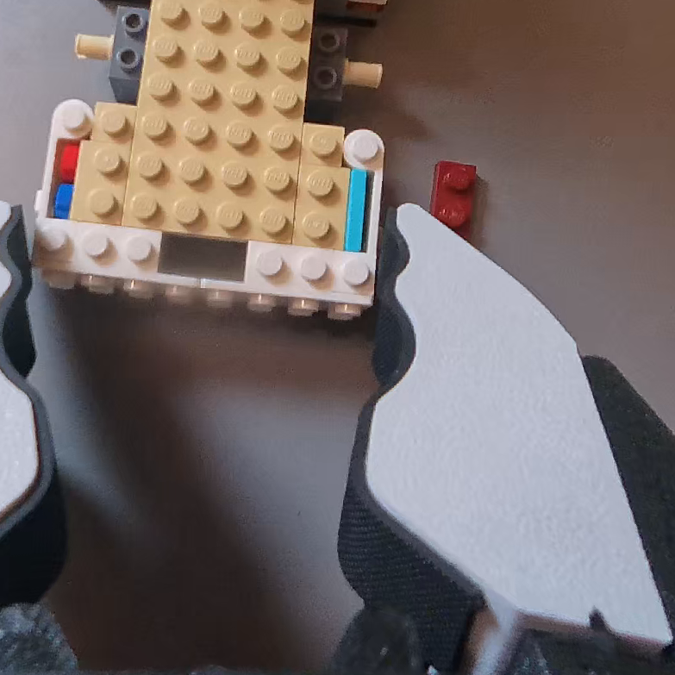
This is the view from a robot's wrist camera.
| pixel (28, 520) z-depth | 6.8cm |
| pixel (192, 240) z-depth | 13.0cm |
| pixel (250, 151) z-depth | 12.8cm |
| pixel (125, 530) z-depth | 13.9cm |
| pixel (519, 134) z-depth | 16.0cm |
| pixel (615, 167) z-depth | 16.3cm |
